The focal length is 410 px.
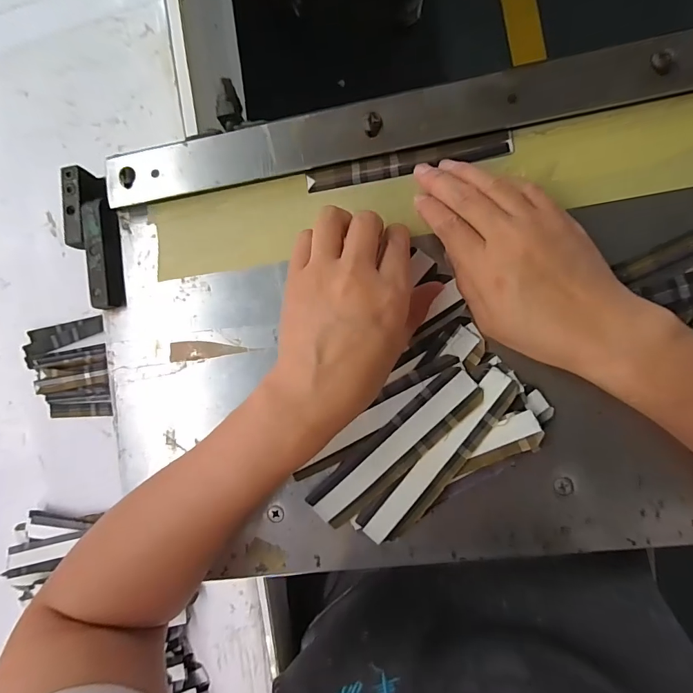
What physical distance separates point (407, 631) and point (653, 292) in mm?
279

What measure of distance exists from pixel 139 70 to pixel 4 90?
17.4 cm

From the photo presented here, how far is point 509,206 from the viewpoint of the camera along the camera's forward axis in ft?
0.808

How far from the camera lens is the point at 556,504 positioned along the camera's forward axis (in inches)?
10.73

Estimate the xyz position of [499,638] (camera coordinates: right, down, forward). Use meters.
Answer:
(0.095, 0.182, 0.256)

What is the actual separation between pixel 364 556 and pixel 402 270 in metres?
0.199

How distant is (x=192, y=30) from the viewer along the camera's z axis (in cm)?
45.2

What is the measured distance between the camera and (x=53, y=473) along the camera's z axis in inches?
18.98

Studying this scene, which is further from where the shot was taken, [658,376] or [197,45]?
[197,45]

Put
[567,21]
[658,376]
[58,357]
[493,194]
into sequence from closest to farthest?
[658,376], [493,194], [58,357], [567,21]

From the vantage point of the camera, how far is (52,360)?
0.444 m

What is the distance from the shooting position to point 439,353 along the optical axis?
28.4cm

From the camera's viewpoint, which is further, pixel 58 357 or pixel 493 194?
pixel 58 357

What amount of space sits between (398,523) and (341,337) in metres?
0.144

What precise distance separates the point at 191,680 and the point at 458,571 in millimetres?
310

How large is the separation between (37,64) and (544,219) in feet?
1.876

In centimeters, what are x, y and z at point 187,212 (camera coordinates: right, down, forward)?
(-11.8, -9.9, 30.3)

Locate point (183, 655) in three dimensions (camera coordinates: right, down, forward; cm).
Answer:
(-16.9, 32.0, 42.4)

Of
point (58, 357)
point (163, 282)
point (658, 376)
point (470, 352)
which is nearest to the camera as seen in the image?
point (658, 376)

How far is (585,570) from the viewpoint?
0.303 m

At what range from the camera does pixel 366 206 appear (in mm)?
330

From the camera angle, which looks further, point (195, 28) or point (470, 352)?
point (195, 28)

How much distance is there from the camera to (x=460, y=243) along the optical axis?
25.2cm
